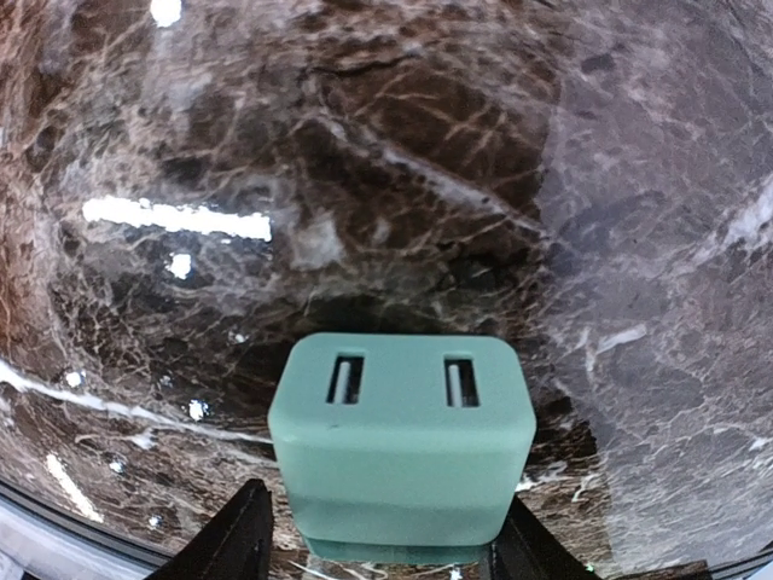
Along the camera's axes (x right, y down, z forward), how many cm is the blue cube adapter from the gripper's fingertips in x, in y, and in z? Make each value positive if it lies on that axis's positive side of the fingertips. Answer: (0.4, -3.2, -3.9)
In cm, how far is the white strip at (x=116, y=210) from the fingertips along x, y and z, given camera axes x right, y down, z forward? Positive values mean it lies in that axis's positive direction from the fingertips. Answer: (-4.8, -6.7, -2.8)
